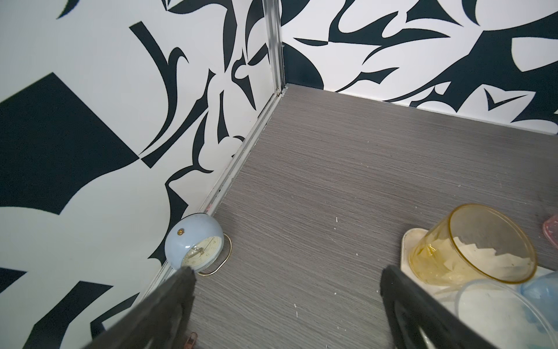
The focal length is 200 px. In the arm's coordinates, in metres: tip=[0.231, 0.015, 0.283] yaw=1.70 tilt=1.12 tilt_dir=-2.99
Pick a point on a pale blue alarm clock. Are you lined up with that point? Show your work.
Pale blue alarm clock: pixel (194, 241)
Where the gripper would land if lowered straight down: (291, 312)
Gap right in the picture ≈ -0.141 m
Gap up in the picture ≈ 0.079 m
Picture right, in the arm's axes = (cos(yaw), sin(yaw)) = (cos(1.70), sin(1.70)) = (-0.129, 0.992)
Picture up, in the arm's axes = (-sin(yaw), cos(yaw)) = (-0.992, -0.129)
Move = gap right × picture right + gap up × picture up = -0.141 × (-0.129, 0.992) + 0.079 × (-0.992, -0.129) = (-0.060, -0.150) m
New position = tip + move = (0.231, 0.015) + (-0.060, -0.150) = (0.171, -0.135) m
Distance to move = √((-0.060)² + (-0.150)²) = 0.162 m
Lined up (within 0.02 m)? 0.162 ≥ 0.02, so no
